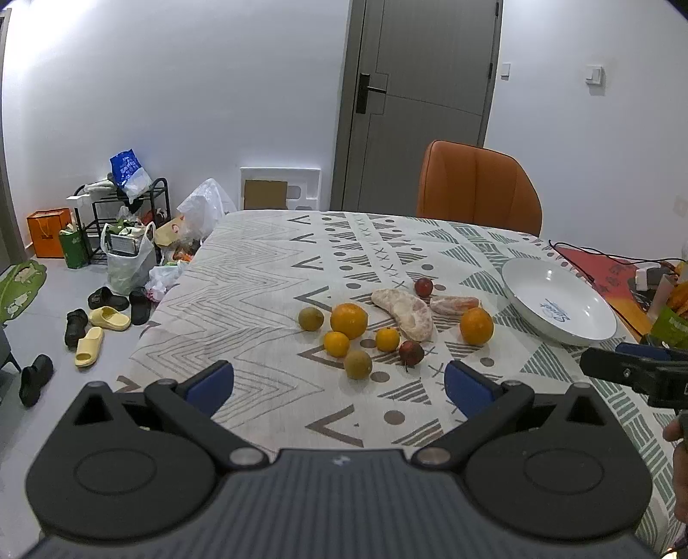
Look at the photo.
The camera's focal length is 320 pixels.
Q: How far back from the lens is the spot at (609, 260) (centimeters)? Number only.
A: 66.8
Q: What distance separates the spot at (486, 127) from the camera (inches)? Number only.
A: 63.9
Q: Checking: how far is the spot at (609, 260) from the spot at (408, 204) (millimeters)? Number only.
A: 1317
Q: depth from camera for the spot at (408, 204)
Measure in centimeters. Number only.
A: 186.5
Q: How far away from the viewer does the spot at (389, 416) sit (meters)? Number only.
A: 0.250
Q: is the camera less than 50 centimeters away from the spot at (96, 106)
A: No
